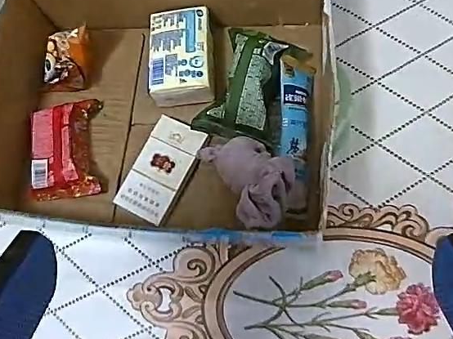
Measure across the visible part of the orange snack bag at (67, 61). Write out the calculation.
Real size ~ 6.6 cm
Edges: (67, 29), (67, 90)
Size in pixels = 90 - 29 = 61 px
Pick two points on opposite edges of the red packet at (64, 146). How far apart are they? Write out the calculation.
Real size ~ 10.0 cm
Edges: (64, 103), (65, 198)
Size in pixels = sqrt((65 - 64)**2 + (198 - 103)**2) = 95 px
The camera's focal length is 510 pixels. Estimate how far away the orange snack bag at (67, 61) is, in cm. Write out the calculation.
Distance from the camera = focal length * real size / size in pixels = 510 * 6.6 / 61 = 55.2 cm
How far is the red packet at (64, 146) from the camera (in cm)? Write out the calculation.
Distance from the camera = focal length * real size / size in pixels = 510 * 10.0 / 95 = 53.7 cm
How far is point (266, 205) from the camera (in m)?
0.414
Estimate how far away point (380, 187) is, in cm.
47.7
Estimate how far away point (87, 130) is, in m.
0.534
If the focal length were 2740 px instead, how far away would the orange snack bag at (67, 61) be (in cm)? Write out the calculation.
Distance from the camera = focal length * real size / size in pixels = 2740 * 6.6 / 61 = 296.5 cm
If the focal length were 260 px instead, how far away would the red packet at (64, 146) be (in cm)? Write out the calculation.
Distance from the camera = focal length * real size / size in pixels = 260 * 10.0 / 95 = 27.4 cm
